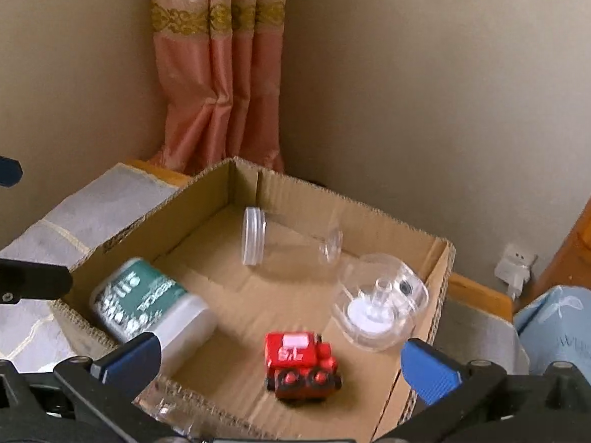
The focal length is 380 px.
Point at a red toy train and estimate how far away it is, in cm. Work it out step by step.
Pixel: (302, 367)
Edge pixels: (266, 368), (338, 364)
Size in the image = √((338 − 266)² + (368 − 364)²) = 72 px
Actual size ≈ 5.2 cm
Distance = focal length × actual size / size in the image = 380 × 5.2 / 72 = 27.4 cm
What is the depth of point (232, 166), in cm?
40.0
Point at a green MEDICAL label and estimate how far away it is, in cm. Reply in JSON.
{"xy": [152, 301], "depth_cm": 26.6}
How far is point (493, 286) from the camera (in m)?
0.891
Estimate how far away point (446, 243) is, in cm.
34.1
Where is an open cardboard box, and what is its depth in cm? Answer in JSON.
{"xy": [372, 386], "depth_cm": 28.4}
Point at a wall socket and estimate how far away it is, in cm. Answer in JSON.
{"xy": [517, 266], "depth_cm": 80.6}
